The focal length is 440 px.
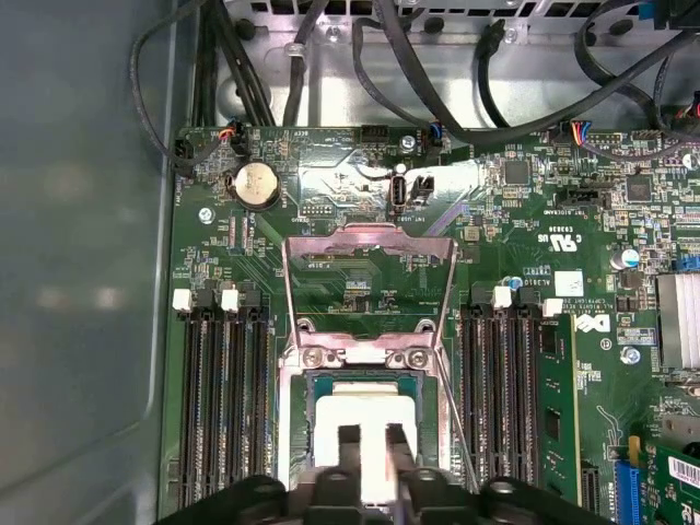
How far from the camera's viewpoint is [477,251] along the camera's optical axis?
201mm

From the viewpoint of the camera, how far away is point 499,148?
20.7 cm

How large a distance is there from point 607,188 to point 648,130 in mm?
35

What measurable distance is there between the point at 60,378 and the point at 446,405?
0.147 metres

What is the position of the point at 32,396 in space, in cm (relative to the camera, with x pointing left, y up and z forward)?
(8.7, -3.6, 11.8)

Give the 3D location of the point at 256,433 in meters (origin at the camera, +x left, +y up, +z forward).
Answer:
(0.040, -0.074, 0.191)

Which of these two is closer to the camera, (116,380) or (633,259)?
(116,380)

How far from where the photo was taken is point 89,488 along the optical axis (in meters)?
0.144

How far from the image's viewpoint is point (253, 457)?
190mm

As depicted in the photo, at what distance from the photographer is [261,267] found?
201 mm

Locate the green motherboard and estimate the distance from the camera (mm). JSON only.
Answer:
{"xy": [526, 241], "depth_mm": 202}

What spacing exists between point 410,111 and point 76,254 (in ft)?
0.542

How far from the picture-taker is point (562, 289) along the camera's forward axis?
0.199 metres

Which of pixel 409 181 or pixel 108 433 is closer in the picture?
pixel 108 433

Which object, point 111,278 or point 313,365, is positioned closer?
point 111,278

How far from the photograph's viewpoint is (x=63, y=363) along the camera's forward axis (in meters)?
0.131

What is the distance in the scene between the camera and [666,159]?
0.206 meters

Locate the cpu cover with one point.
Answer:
[370,238]

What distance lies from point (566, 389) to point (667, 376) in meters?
0.066
